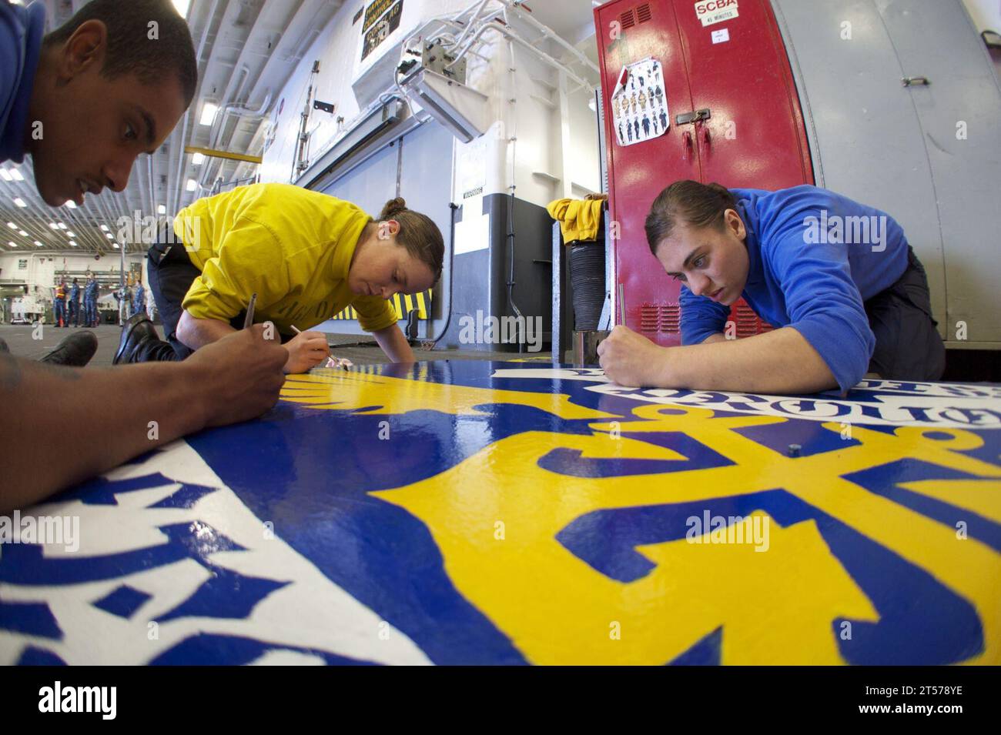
Prompt: Judging by depth only, is the sticker on locker at (640,103) nearer to the viewer than the spot at (790,108)?
Response: No

Prompt: So how far away from us is the spot at (113,630) in this picture?
Response: 1.7 ft

Prompt: Of the two, the spot at (329,240) and the spot at (626,172), which one is farther back?
Response: The spot at (626,172)

Prompt: How far apart are the spot at (329,240) and the sticker on locker at (640,103) in real space, point to point?
Response: 5.9 ft

